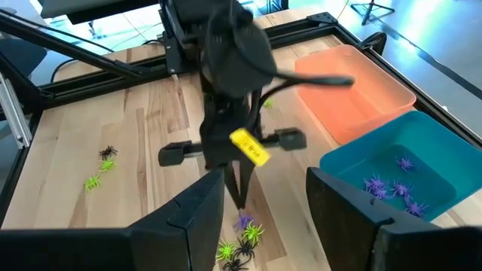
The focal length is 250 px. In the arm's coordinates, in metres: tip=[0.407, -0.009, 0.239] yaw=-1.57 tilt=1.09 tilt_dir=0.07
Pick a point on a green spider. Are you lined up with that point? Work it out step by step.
Green spider: pixel (253, 232)
Spot straight below the gripper: below the image
Offset right in the image ≈ -0.030 m
Offset up in the image ≈ 0.066 m
Image right, in the arm's axes = (cos(yaw), sin(yaw)) = (cos(-1.57), sin(-1.57)) = (0.001, -1.000)
Image up, in the arm's axes = (-sin(yaw), cos(yaw)) = (1.000, 0.001)
Move = offset right × image right + offset up × image up = -0.030 × (0.001, -1.000) + 0.066 × (1.000, 0.001) = (0.066, 0.030) m
New position = tip + move = (0.407, -0.009) + (0.066, 0.030) = (0.473, 0.021) m
Length of the move = √(0.066² + 0.030²) = 0.072 m
Lined up (within 0.02 m)? 0.072 ≥ 0.02, so no
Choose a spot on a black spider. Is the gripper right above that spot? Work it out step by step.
Black spider: pixel (109, 151)
Spot straight below the gripper: below the image
Offset right in the image ≈ -0.295 m
Offset up in the image ≈ 0.218 m
Image right, in the arm's axes = (cos(yaw), sin(yaw)) = (cos(-1.57), sin(-1.57)) = (0.001, -1.000)
Image up, in the arm's axes = (-sin(yaw), cos(yaw)) = (1.000, 0.001)
Move = offset right × image right + offset up × image up = -0.295 × (0.001, -1.000) + 0.218 × (1.000, 0.001) = (0.218, 0.295) m
New position = tip + move = (0.407, -0.009) + (0.218, 0.295) = (0.625, 0.286) m
Length of the move = √(0.218² + 0.295²) = 0.367 m
Lined up (within 0.02 m)? 0.367 ≥ 0.02, so no
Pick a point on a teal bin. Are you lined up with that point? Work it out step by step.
Teal bin: pixel (442, 178)
Spot straight below the gripper: below the image
Offset right in the image ≈ 0.248 m
Offset up in the image ≈ 0.132 m
Image right, in the arm's axes = (cos(yaw), sin(yaw)) = (cos(-1.57), sin(-1.57)) = (0.001, -1.000)
Image up, in the arm's axes = (-sin(yaw), cos(yaw)) = (1.000, 0.001)
Move = offset right × image right + offset up × image up = 0.248 × (0.001, -1.000) + 0.132 × (1.000, 0.001) = (0.132, -0.248) m
New position = tip + move = (0.407, -0.009) + (0.132, -0.248) = (0.539, -0.257) m
Length of the move = √(0.132² + (-0.248)²) = 0.281 m
Lined up (within 0.02 m)? 0.281 ≥ 0.02, so no
